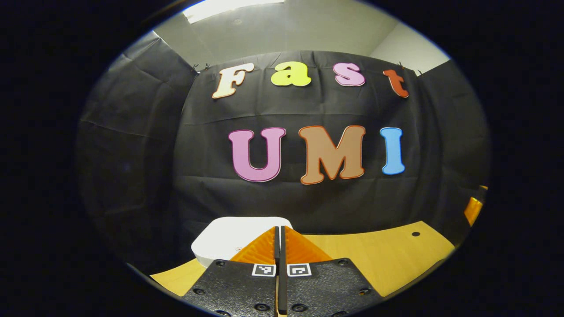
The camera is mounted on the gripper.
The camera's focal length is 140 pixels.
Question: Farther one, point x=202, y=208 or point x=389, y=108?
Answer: point x=202, y=208

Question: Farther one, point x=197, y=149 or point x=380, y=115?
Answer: point x=197, y=149

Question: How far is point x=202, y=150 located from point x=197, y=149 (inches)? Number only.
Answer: 1.8

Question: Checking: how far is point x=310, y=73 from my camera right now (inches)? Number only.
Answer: 24.4

